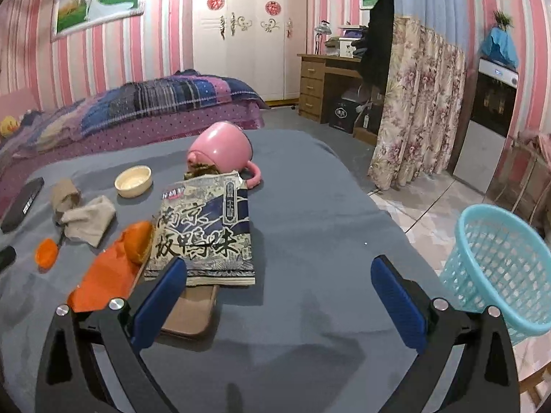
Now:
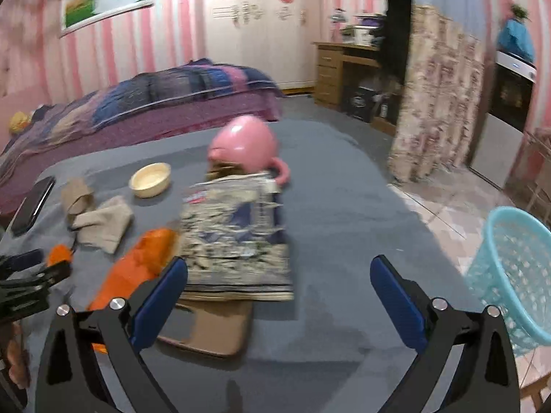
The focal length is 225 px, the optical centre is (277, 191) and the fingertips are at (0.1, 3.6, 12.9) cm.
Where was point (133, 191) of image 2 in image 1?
[117, 191]
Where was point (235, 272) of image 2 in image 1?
[203, 258]
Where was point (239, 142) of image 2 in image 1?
[214, 145]
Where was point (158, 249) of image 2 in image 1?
[138, 241]
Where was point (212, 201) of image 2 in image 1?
[187, 197]
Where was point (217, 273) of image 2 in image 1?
[188, 259]
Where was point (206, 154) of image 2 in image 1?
[185, 158]
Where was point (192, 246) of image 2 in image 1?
[167, 236]
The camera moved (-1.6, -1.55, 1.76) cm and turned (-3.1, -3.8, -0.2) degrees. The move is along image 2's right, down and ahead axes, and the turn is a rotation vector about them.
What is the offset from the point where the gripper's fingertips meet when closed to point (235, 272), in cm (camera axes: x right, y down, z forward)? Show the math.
Same point in image 1: (203, 258)
Lens distortion: small
With the camera's turn undone = (203, 258) rotated by (3.1, 3.8, 0.2) degrees = (220, 244)
Shift in y = 244 − 272 = -28 px
Pixels from centre = 244 − 191 = 53 px
Depth = (focal length × move down − pixels from centre × move ahead) / shift = (225 × (-1.55) − 53 × 1.76) / (-28) = (-348.75 − 93.28) / (-28) = -442.03 / (-28) = 15.8 cm
Right of the camera ≈ -3.2 cm
Down from the camera ≈ 6.0 cm
Offset = (right, down, depth) − fingertips = (-3.2, 6.0, 15.8) − (0.1, 3.6, 12.9) = (-3.3, 2.4, 2.9) cm
Would the fingertips close on that exact spot? no
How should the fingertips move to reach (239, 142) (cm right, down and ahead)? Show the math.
Same point in image 1: (214, 145)
Lens distortion: too large to triangulate
Estimated depth ≈ 25.2 cm
Right of the camera ≈ -4.4 cm
Down from the camera ≈ -5.6 cm
Offset = (right, down, depth) − fingertips = (-4.4, -5.6, 25.2) − (0.1, 3.6, 12.9) = (-4.5, -9.2, 12.3) cm
Would the fingertips close on that exact spot? no
